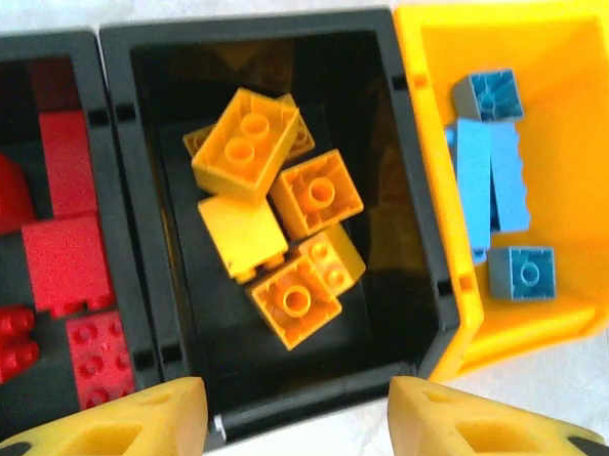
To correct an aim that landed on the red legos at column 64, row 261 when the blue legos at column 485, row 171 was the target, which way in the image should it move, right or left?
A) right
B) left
A
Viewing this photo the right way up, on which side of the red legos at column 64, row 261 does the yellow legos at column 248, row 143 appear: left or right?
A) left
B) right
B
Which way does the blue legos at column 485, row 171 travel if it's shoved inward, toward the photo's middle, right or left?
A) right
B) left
B
